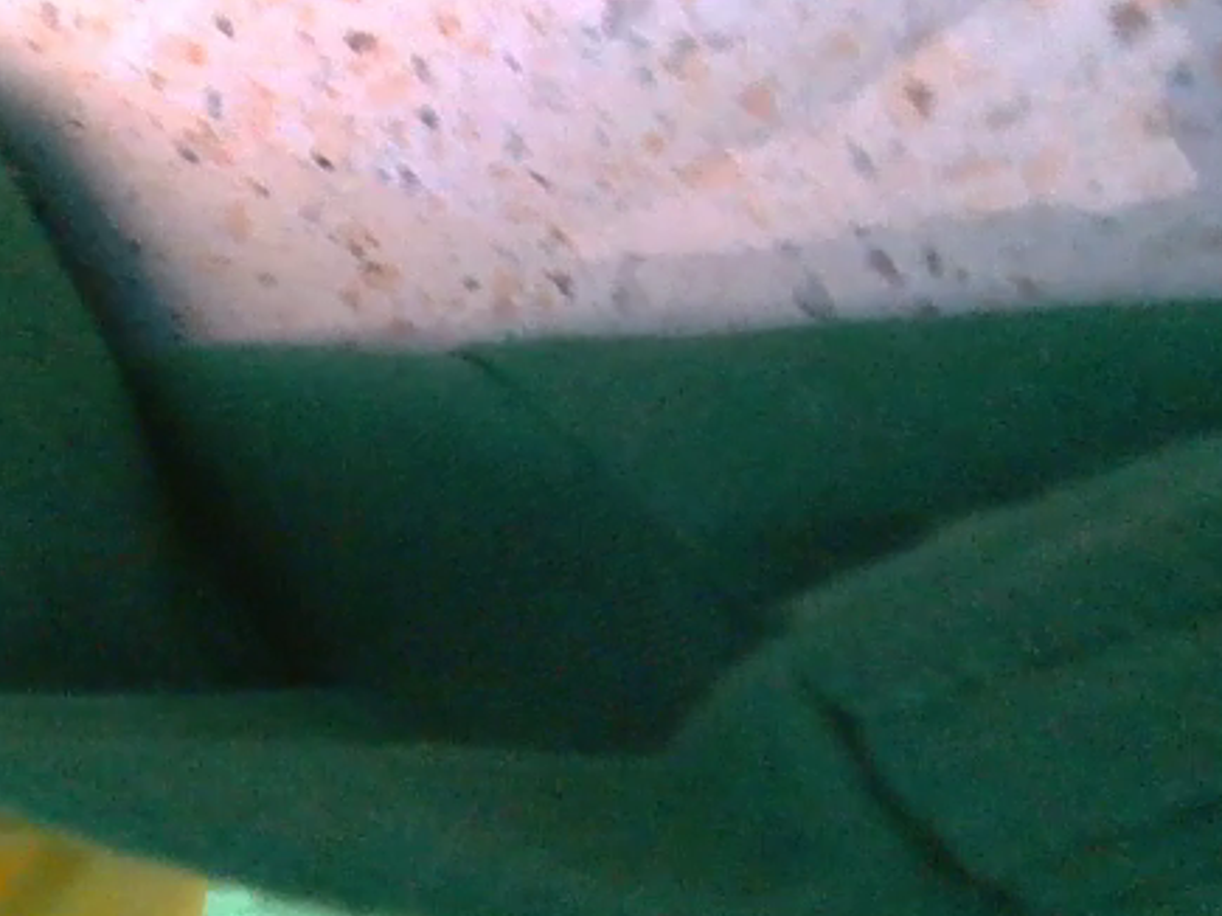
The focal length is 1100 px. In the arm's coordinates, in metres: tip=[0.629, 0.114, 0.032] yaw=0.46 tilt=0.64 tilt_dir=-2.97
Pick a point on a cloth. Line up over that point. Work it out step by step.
Cloth: at (1068, 546)
Spot straight below the gripper: (526, 745)
Offset right in the image ≈ 0.039 m
Offset up in the image ≈ 0.029 m
Image right, in the arm's axes = (cos(yaw), sin(yaw)) = (cos(0.46), sin(0.46)) = (0.896, 0.444)
Image up, in the arm's axes = (-sin(yaw), cos(yaw)) = (-0.444, 0.896)
Move = offset right × image right + offset up × image up = 0.039 × (0.896, 0.444) + 0.029 × (-0.444, 0.896) = (0.022, 0.043) m
Target = tip + move = (0.629, 0.114) + (0.022, 0.043) = (0.651, 0.157) m
Distance to move = √(0.022² + 0.043²) = 0.048 m
Lined up to begin with (within 0.02 m)? 0.048 ≥ 0.02, so no
